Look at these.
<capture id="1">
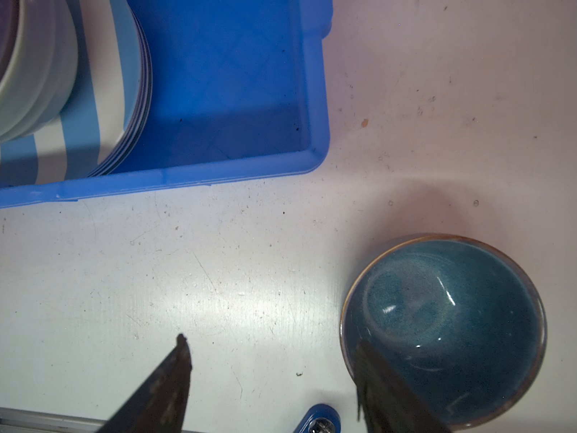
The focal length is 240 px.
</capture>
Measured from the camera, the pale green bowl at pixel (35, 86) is 151 millimeters away.
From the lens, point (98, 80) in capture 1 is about 201 millimeters away.
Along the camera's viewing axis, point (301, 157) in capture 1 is 148 millimeters out.
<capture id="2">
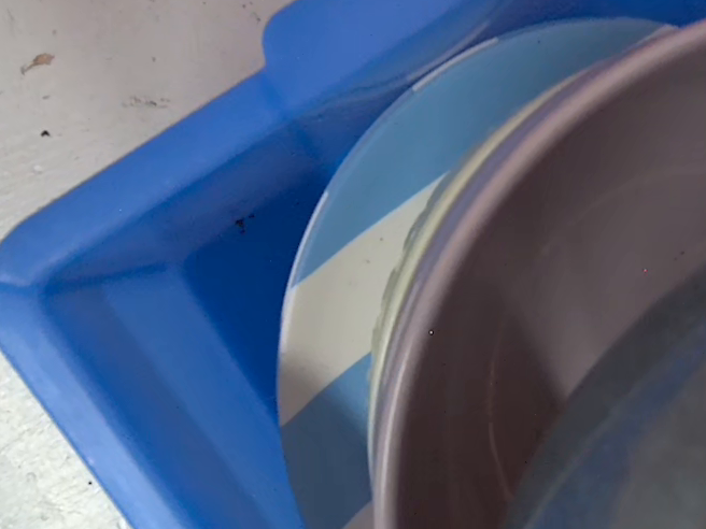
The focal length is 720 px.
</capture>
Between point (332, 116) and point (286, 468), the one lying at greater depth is point (286, 468).
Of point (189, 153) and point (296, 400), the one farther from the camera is point (296, 400).
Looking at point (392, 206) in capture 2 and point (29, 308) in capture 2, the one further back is point (392, 206) in capture 2.
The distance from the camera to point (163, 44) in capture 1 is 236 millimeters.
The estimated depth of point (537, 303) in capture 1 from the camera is 181 millimeters.
